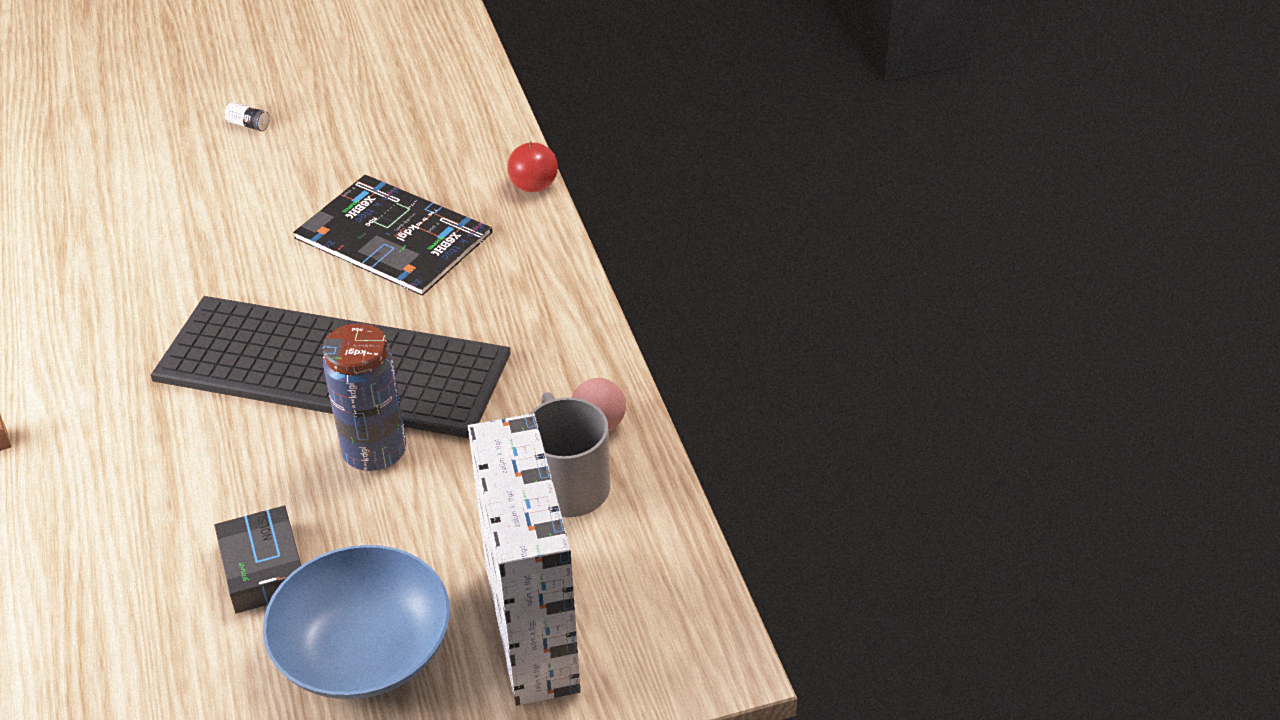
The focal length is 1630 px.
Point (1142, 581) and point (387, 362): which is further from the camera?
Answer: point (1142, 581)
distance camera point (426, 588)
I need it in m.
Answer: 1.50 m
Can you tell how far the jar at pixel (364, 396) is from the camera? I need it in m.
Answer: 1.56 m
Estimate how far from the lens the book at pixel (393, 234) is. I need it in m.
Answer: 1.89 m
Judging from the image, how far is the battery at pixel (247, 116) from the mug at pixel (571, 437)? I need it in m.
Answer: 0.71 m
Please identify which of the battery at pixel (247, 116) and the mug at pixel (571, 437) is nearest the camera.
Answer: the mug
